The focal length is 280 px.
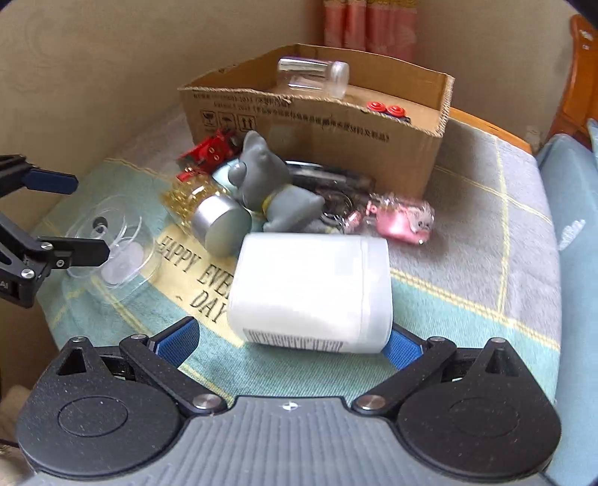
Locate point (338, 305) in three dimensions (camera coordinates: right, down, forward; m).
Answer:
(0.023, 0.024, 0.135)

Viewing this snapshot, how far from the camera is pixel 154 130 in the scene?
338 mm

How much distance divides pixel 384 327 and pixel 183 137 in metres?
0.316

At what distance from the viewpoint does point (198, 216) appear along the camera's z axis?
176 mm

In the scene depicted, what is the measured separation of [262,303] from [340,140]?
0.456 ft

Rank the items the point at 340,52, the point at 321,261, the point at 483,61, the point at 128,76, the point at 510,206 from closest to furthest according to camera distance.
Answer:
1. the point at 321,261
2. the point at 510,206
3. the point at 128,76
4. the point at 340,52
5. the point at 483,61

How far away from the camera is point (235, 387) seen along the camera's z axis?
146 millimetres

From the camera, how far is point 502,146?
292 millimetres

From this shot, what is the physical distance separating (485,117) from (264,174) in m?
1.382

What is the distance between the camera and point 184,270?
0.196 m

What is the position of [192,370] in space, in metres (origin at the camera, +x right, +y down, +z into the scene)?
(-0.060, 0.069, 0.152)

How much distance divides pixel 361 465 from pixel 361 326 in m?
0.093

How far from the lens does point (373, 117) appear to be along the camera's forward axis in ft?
0.560

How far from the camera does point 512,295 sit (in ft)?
0.540

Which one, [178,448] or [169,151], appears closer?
[178,448]

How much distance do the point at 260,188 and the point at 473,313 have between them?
17.1 centimetres

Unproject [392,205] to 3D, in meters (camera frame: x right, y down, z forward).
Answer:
(0.074, -0.038, 0.192)

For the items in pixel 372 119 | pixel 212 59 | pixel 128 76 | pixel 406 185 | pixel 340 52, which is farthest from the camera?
pixel 212 59

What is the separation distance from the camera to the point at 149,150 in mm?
303

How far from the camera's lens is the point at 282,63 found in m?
0.304

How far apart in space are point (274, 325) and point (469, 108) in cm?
142.3

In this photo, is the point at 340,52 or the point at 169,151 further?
the point at 340,52
